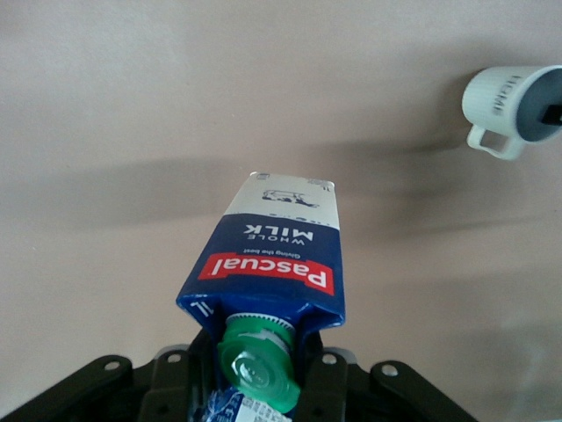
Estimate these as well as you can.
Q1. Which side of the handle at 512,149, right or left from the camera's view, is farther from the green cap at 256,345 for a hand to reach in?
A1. right

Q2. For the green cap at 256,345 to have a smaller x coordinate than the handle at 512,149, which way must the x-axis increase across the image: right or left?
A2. right

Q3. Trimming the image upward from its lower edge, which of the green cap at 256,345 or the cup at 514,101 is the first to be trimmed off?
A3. the green cap

